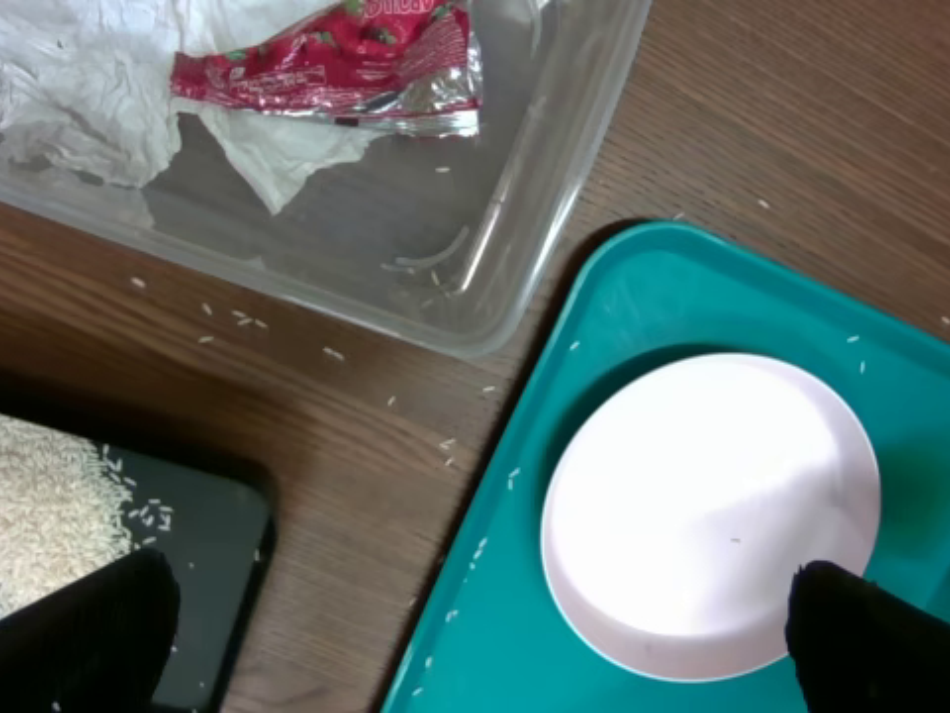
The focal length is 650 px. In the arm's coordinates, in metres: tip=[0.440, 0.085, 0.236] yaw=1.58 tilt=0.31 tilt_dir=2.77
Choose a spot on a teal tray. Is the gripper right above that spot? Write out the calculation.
Teal tray: at (677, 298)
Spot straight below the gripper: (428, 345)
Gap right in the picture ≈ 0.128 m
Gap up in the picture ≈ 0.024 m
Picture right, in the arm's axes = (cos(yaw), sin(yaw)) = (cos(1.58), sin(1.58)) = (-0.009, 1.000)
Picture up, in the arm's axes = (-sin(yaw), cos(yaw)) = (-1.000, -0.009)
Move = gap right × picture right + gap up × picture up = 0.128 × (-0.009, 1.000) + 0.024 × (-1.000, -0.009) = (-0.025, 0.128) m
New position = tip + move = (0.440, 0.085) + (-0.025, 0.128) = (0.415, 0.213) m
Distance to move = √((-0.025)² + 0.128²) = 0.130 m
Lined up (within 0.02 m)? 0.130 ≥ 0.02, so no
